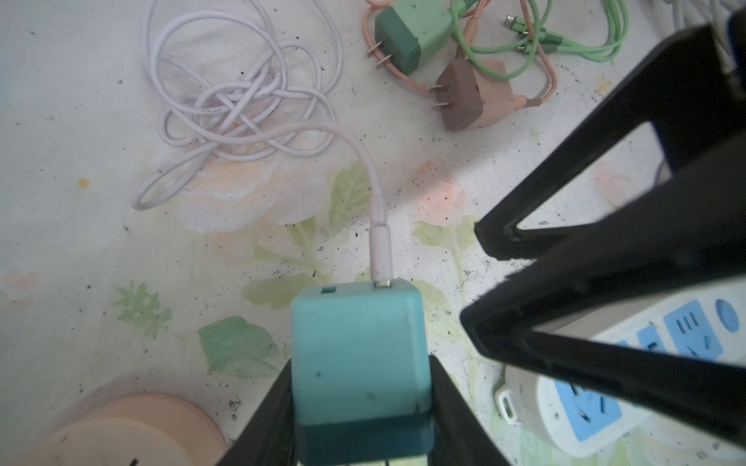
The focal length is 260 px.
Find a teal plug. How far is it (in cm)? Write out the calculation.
Pixel: (361, 364)
Edges: (291, 376), (429, 368)
Apparent size = √((429 - 291)² + (376 - 368)²) = 138 px
True size ≈ 3.9 cm
Distance from the camera = focal length × true size / apparent size = 260 × 3.9 / 138 = 7.3 cm
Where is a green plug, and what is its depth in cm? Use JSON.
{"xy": [413, 23], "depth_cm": 18.8}
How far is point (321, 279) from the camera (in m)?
0.17
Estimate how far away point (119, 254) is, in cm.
15.7
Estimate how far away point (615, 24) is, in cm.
25.7
